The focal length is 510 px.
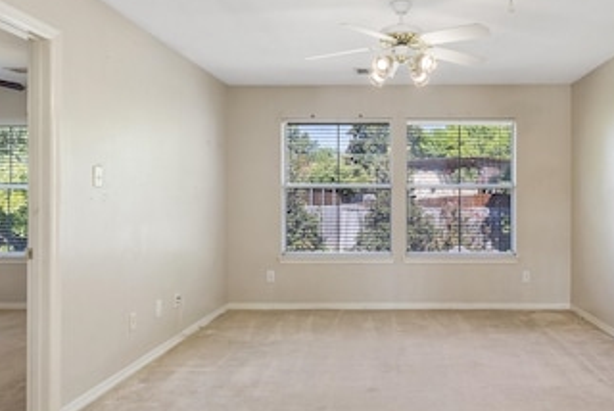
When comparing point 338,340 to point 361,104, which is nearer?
point 338,340

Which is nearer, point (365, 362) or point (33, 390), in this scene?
point (33, 390)

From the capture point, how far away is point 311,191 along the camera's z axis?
5.70 metres

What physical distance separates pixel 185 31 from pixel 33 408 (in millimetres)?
2543

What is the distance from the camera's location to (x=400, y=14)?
3225 mm

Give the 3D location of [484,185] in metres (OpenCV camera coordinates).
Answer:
(1.96, -0.22, 5.33)

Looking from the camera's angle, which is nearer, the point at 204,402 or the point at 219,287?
the point at 204,402

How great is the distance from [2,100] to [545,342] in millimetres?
6161

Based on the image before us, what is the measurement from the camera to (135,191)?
12.5 feet

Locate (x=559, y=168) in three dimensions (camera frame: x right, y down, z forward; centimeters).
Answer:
(272, -40, 509)

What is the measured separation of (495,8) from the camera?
310 centimetres

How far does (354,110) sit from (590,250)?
282 cm

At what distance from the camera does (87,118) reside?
10.7ft

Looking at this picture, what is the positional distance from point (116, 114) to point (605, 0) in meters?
3.16

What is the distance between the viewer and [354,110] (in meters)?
5.51

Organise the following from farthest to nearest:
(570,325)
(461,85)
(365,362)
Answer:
(461,85), (570,325), (365,362)

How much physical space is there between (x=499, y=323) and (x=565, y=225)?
4.50ft

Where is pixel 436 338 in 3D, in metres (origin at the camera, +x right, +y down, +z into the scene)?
(1.13, 1.13, 4.24)

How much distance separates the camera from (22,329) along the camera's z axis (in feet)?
17.5

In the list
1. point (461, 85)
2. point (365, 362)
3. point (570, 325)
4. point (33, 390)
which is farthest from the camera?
point (461, 85)

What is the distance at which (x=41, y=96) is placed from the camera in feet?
9.66

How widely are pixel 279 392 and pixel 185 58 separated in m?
2.90

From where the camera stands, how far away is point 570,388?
9.78ft
